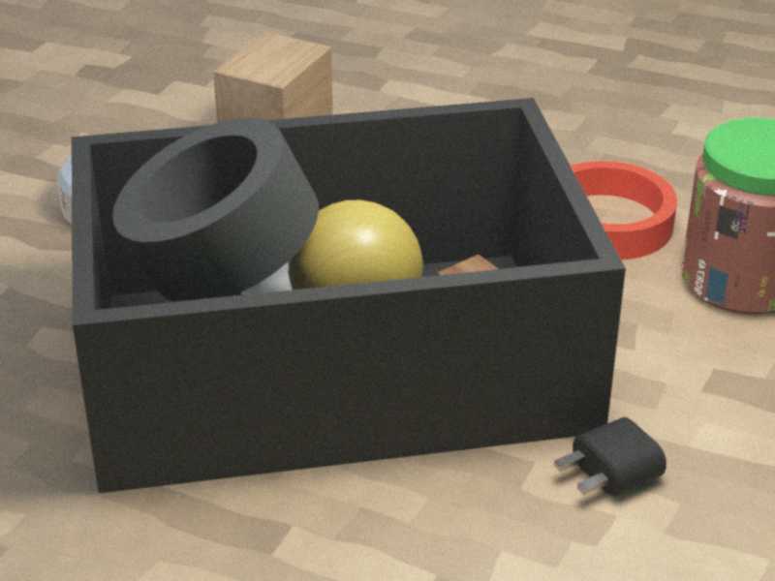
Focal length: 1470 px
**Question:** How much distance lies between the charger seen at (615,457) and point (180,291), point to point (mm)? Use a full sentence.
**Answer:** Taking depth into account, the charger seen at (615,457) and point (180,291) are 262 mm apart.

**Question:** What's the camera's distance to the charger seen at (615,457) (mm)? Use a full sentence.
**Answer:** From the lens, the charger seen at (615,457) is about 826 mm away.

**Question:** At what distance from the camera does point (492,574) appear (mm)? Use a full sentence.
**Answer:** The distance between the lens and point (492,574) is 785 mm.

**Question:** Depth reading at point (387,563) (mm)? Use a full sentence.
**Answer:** Seen from the camera, point (387,563) lies at a depth of 792 mm.

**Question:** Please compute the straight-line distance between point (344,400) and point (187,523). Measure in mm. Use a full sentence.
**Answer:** The distance of point (344,400) from point (187,523) is about 111 mm.

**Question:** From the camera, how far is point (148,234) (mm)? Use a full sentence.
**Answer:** Point (148,234) is at a depth of 808 mm.

